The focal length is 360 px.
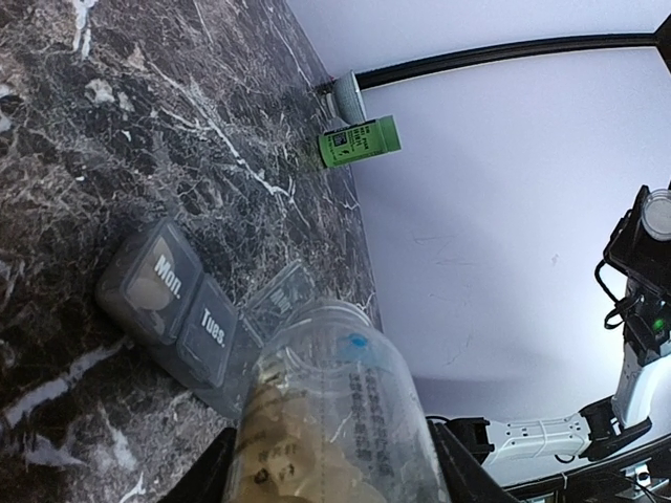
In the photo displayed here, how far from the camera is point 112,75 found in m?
0.122

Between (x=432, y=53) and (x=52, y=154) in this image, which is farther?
(x=432, y=53)

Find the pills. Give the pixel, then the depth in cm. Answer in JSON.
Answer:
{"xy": [275, 463], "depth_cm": 5.9}

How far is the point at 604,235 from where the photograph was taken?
62.7cm

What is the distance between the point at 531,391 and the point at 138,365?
2.583ft

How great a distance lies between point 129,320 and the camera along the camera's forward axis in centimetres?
9.7

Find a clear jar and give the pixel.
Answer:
[338, 402]

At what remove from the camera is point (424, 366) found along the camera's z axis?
0.724 meters

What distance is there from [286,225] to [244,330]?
15.0cm

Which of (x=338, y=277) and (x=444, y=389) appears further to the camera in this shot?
(x=444, y=389)

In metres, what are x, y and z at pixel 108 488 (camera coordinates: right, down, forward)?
(-0.069, 0.075, 0.083)

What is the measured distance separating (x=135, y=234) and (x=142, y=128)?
0.058m

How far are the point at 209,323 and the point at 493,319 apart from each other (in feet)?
2.287

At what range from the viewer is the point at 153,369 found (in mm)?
121

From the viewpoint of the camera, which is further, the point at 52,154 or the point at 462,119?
the point at 462,119

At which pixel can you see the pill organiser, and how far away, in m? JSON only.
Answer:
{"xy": [176, 300], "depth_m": 0.112}

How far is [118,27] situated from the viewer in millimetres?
126

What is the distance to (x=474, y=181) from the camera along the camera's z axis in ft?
2.358

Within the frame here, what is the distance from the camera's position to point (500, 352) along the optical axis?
681 mm

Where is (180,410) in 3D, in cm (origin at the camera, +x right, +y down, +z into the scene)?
(-5.9, 6.4, 12.9)
